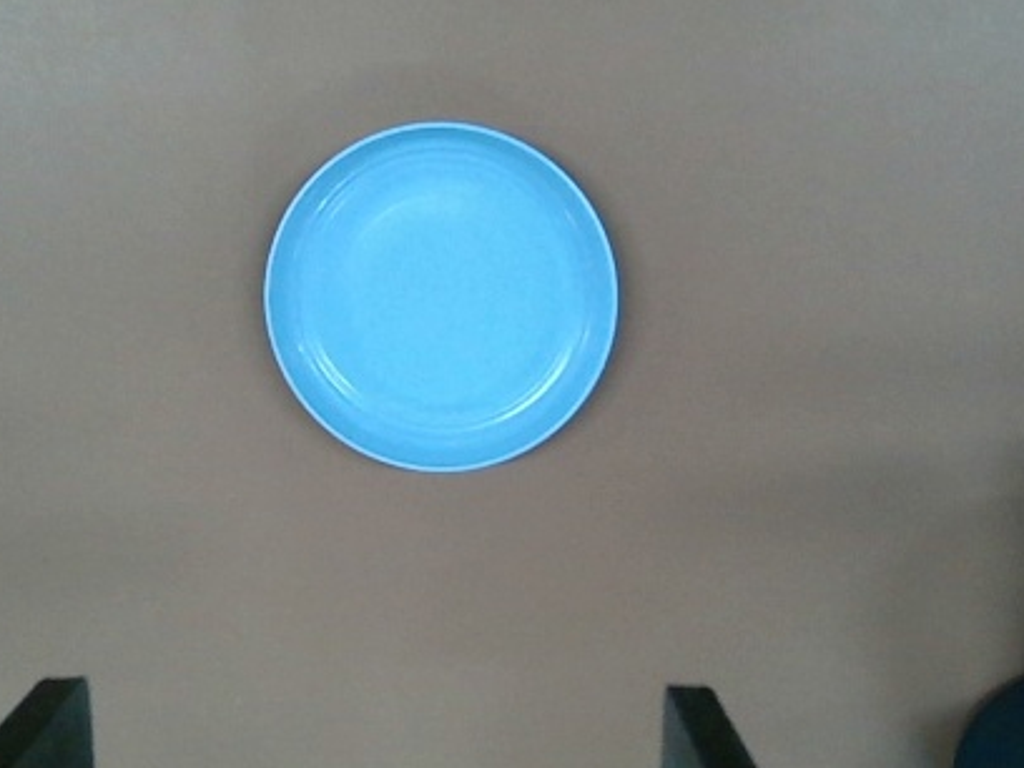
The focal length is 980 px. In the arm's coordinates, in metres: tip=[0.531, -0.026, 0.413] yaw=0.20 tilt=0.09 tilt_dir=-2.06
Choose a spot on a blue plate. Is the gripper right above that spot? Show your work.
Blue plate: at (437, 297)
Spot straight below the gripper: (466, 324)
Gap right in the image ≈ -0.017 m
Gap up in the image ≈ 0.017 m
Image right, in the arm's axes = (cos(yaw), sin(yaw)) = (cos(0.20), sin(0.20)) = (0.980, 0.199)
Image up, in the arm's axes = (-sin(yaw), cos(yaw)) = (-0.199, 0.980)
Move = gap right × image right + gap up × image up = -0.017 × (0.980, 0.199) + 0.017 × (-0.199, 0.980) = (-0.020, 0.013) m
Target = tip + move = (0.531, -0.026) + (-0.020, 0.013) = (0.511, -0.013) m
Distance to move = √((-0.020)² + 0.013²) = 0.024 m
Lined up (within 0.02 m)? 0.024 ≥ 0.02, so no
